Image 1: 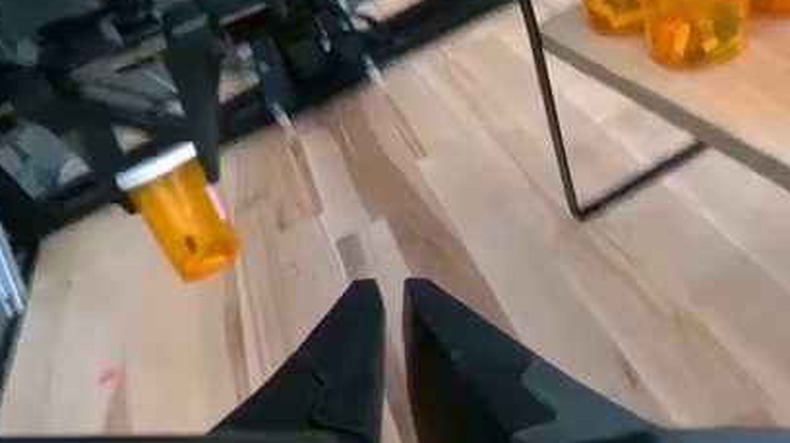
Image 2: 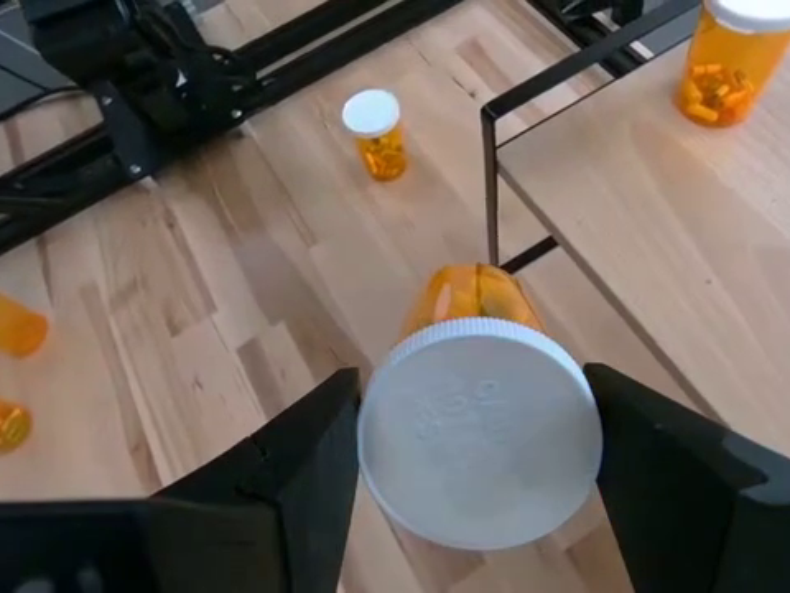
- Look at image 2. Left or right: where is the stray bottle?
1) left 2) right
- 2) right
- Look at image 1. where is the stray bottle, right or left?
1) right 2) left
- 2) left
